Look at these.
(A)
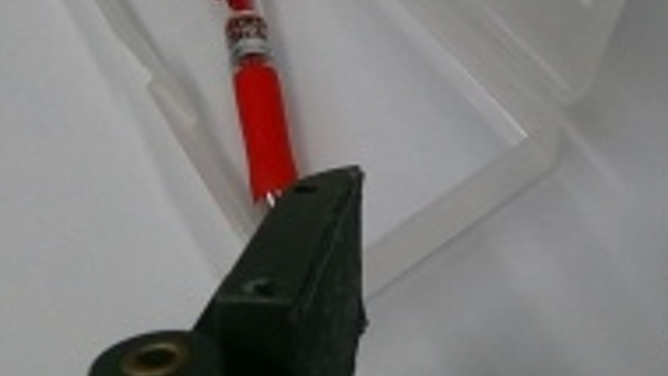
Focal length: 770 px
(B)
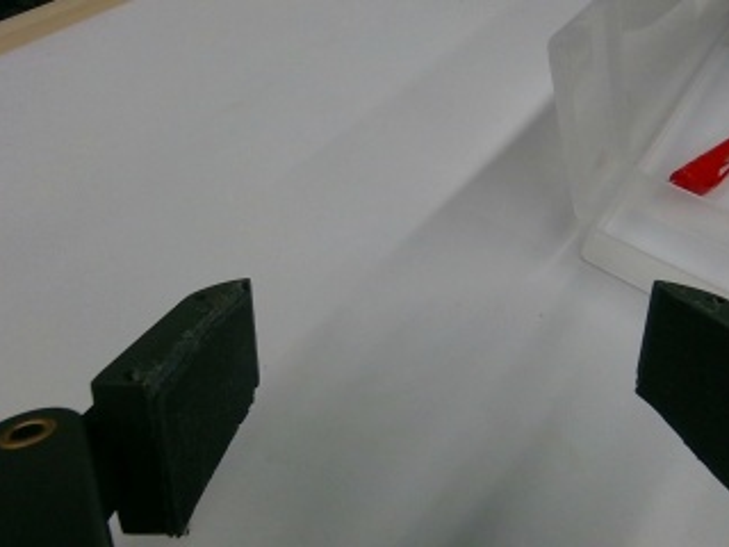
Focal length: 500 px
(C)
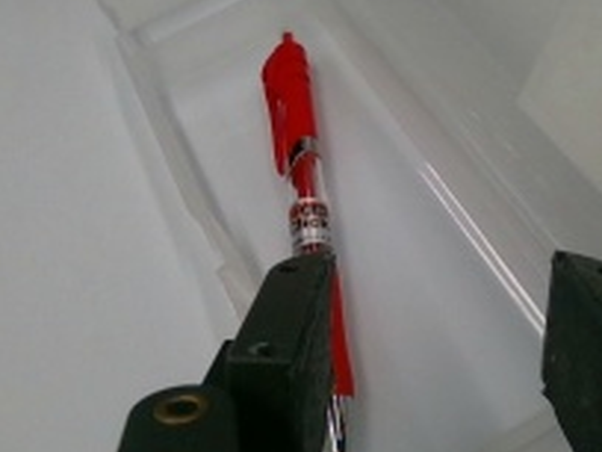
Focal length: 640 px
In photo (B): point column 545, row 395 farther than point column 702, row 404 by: 9.0 centimetres
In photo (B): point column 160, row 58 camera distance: 31.8 centimetres
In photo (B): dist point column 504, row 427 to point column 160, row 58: 29.7 centimetres
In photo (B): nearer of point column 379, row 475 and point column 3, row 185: point column 379, row 475
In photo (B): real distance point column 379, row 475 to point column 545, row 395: 6.4 centimetres
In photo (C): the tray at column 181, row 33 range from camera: 25.7 centimetres
